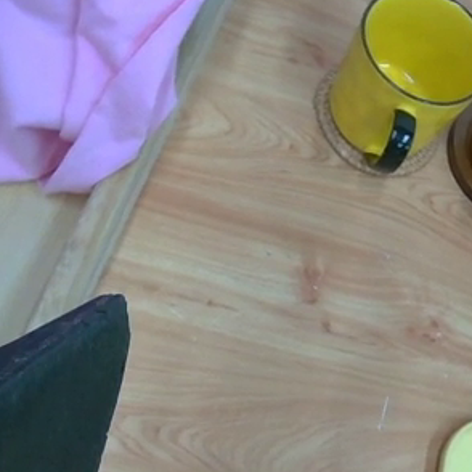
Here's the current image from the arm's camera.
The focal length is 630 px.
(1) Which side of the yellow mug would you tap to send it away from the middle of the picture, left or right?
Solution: Left.
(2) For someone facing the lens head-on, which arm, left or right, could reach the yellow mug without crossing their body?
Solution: Left.
